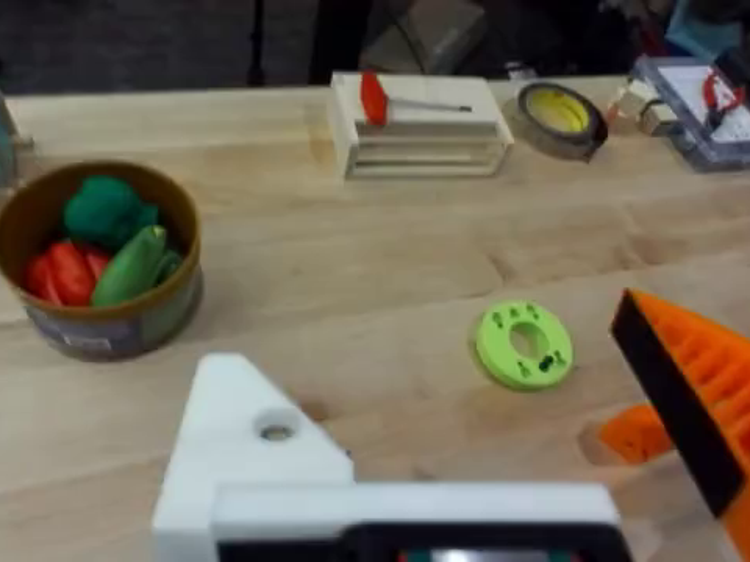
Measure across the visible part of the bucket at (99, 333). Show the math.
Actual size ≈ 15.1 cm
Edge pixels: (91, 163), (101, 360)
Size in the image = sqrt((101 - 91)^2 + (360 - 163)^2) = 197 px
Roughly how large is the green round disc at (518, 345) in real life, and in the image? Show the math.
Actual size ≈ 9.0 cm
Edge pixels: (475, 345), (571, 345)
Size in the image = 571 - 475 = 96 px
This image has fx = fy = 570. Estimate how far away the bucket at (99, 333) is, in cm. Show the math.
Depth = focal length * actual size / size in the image = 570 * 15.1 / 197 = 43.7 cm
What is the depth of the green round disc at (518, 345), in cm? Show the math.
Depth = focal length * actual size / size in the image = 570 * 9.0 / 96 = 53.4 cm
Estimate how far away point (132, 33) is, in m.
2.018
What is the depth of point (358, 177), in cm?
61.5
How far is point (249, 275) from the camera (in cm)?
52.4
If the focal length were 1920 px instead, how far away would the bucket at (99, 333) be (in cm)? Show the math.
Depth = focal length * actual size / size in the image = 1920 * 15.1 / 197 = 147.2 cm
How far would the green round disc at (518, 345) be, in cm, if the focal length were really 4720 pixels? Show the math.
Depth = focal length * actual size / size in the image = 4720 * 9.0 / 96 = 442.5 cm
